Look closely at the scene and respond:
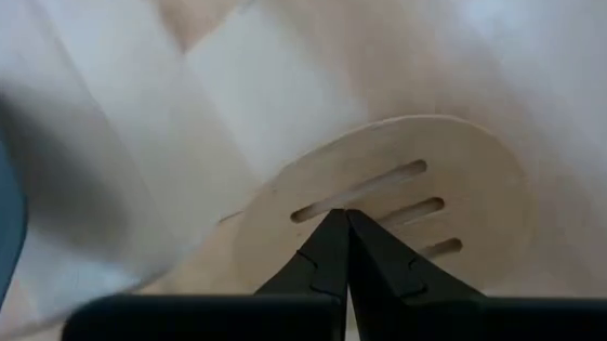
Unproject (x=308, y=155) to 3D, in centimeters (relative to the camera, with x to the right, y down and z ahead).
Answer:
(0.2, -0.4, 10.0)

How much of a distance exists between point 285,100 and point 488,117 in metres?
0.055

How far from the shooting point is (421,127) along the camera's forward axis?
0.295 ft

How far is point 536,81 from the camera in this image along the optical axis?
0.274 feet

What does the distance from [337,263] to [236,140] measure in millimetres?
55

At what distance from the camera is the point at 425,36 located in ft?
0.294

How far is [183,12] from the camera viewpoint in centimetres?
10.9

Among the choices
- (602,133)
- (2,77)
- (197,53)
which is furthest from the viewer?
(2,77)

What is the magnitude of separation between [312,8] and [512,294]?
95 millimetres

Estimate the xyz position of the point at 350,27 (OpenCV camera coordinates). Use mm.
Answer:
(13, -39, 95)

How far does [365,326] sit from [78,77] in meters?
0.123

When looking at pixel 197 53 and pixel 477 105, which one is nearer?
pixel 477 105

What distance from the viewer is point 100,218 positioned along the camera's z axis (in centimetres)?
13.0

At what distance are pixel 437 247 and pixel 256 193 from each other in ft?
0.179

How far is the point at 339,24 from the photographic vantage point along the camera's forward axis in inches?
3.76

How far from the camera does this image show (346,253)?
0.076 meters

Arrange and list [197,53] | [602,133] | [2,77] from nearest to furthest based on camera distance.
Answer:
1. [602,133]
2. [197,53]
3. [2,77]

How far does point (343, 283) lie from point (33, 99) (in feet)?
0.443

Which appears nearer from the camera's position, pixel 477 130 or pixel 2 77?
pixel 477 130

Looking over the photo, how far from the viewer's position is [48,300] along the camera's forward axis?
14.5 cm

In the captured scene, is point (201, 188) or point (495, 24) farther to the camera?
point (201, 188)

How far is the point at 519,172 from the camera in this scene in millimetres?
86

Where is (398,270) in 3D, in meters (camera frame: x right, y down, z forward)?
(0.018, 0.019, 0.066)
